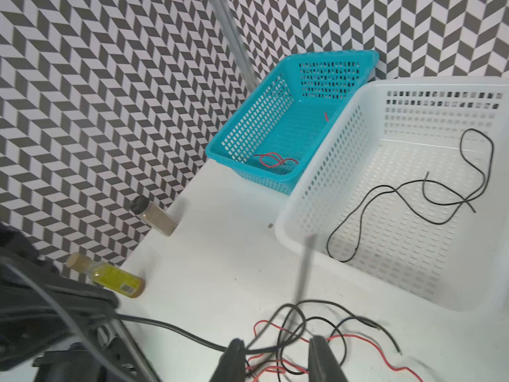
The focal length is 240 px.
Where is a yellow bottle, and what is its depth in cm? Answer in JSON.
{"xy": [107, 275], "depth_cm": 47.9}
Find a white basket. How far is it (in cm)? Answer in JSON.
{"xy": [403, 121], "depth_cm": 45.1}
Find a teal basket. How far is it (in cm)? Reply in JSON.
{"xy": [284, 120], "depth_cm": 68.6}
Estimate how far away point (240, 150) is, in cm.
61.8
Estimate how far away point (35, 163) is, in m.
0.485
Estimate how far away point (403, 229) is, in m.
0.399
